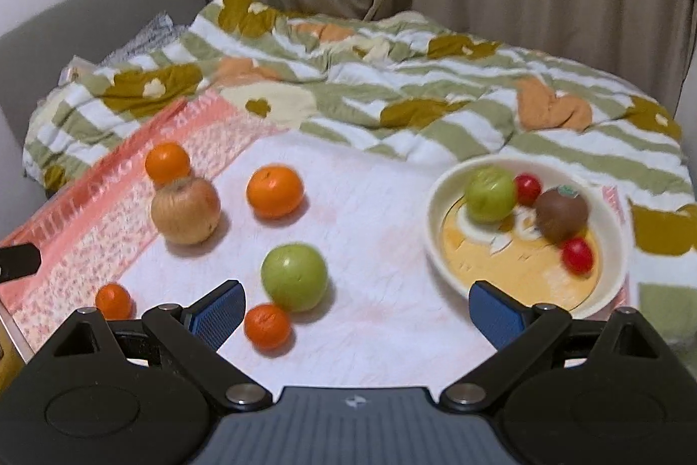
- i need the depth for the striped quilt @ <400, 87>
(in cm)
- The striped quilt @ <400, 87> has a depth from the camera of 96.1 cm.
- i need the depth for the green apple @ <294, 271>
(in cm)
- The green apple @ <294, 271> has a depth from the camera of 27.7 cm.
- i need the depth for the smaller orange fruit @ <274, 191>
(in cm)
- The smaller orange fruit @ <274, 191> has a depth from the camera of 36.0 cm.
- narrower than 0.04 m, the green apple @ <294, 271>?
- no
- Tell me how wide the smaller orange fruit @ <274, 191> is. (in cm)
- The estimated width of the smaller orange fruit @ <274, 191> is 5.7 cm.
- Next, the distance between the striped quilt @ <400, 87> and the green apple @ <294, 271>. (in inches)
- Between the striped quilt @ <400, 87> and the green apple @ <294, 271>, the distance is 30.9 in.
